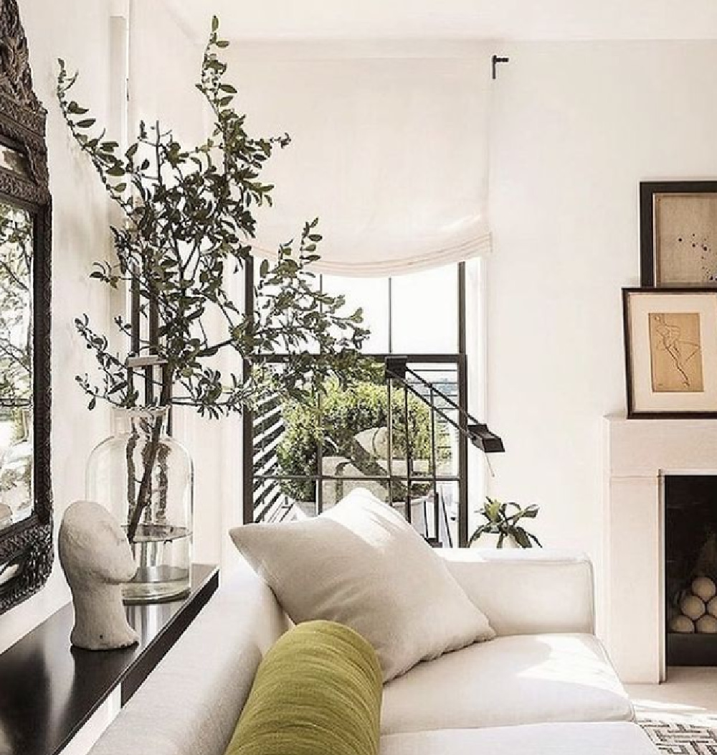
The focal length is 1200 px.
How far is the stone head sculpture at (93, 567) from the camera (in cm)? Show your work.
Edges: (89, 501), (110, 650)
Physical size: about 29.4 cm
Size in pixels = sqrt((110 - 89)^2 + (650 - 501)^2) = 150 px
Depth = focal length * physical size / size in pixels = 1200 * 29.4 / 150 = 235.2 cm
